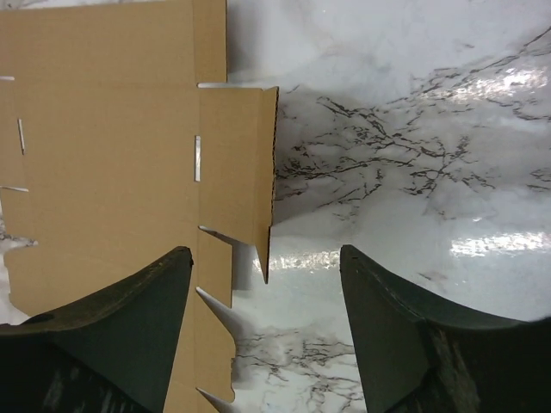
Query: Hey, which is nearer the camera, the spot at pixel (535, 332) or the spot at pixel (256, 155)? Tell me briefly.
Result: Looks like the spot at pixel (535, 332).
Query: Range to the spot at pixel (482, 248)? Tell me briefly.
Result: Estimated at 17.3 centimeters.
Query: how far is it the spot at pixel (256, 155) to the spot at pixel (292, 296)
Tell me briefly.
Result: Roughly 9.4 centimeters in a straight line.
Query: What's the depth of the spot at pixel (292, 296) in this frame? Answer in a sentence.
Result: Its depth is about 22.1 centimeters.
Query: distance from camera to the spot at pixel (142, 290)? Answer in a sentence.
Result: The camera is 9.4 centimeters from the spot at pixel (142, 290).
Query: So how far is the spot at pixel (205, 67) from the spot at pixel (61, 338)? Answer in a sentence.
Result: They're about 18.3 centimeters apart.
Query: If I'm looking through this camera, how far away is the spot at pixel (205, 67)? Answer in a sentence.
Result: The spot at pixel (205, 67) sits about 20.5 centimeters away.
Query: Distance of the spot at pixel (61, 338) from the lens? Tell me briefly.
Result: Close to 5.9 centimeters.
